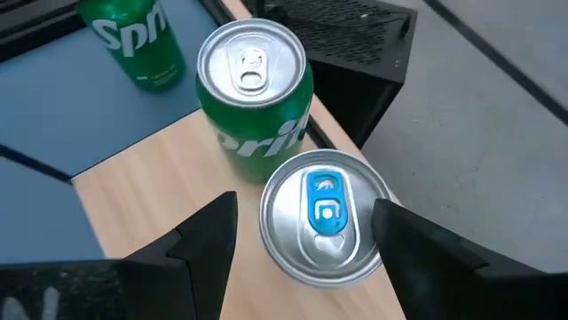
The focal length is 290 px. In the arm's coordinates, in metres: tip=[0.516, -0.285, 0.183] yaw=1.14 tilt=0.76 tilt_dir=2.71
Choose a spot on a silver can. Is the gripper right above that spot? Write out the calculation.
Silver can: at (325, 218)
Going straight down, the gripper lands at: (314, 216)
Offset right in the picture ≈ 0.004 m
Offset up in the picture ≈ 0.000 m
Picture right, in the arm's axes = (cos(yaw), sin(yaw)) = (cos(1.14), sin(1.14)) = (0.418, 0.909)
Picture up, in the arm's axes = (-sin(yaw), cos(yaw)) = (-0.909, 0.418)
Move = offset right × picture right + offset up × picture up = 0.004 × (0.418, 0.909) + 0.000 × (-0.909, 0.418) = (0.002, 0.004) m
Target = tip + move = (0.516, -0.285) + (0.002, 0.004) = (0.518, -0.281) m
Distance to move = √(0.002² + 0.004²) = 0.004 m
Lined up (within 0.02 m)? 0.004 < 0.02, so yes
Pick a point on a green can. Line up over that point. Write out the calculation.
Green can: at (256, 89)
Going straight down, the gripper lands at: (314, 216)
Offset right in the picture ≈ -0.026 m
Offset up in the picture ≈ 0.059 m
Picture right, in the arm's axes = (cos(yaw), sin(yaw)) = (cos(1.14), sin(1.14)) = (0.418, 0.909)
Picture up, in the arm's axes = (-sin(yaw), cos(yaw)) = (-0.909, 0.418)
Move = offset right × picture right + offset up × picture up = -0.026 × (0.418, 0.909) + 0.059 × (-0.909, 0.418) = (-0.064, 0.001) m
Target = tip + move = (0.516, -0.285) + (-0.064, 0.001) = (0.452, -0.284) m
Distance to move = √((-0.064)² + 0.001²) = 0.064 m
Lined up already (within 0.02 m)? 0.064 ≥ 0.02, so no
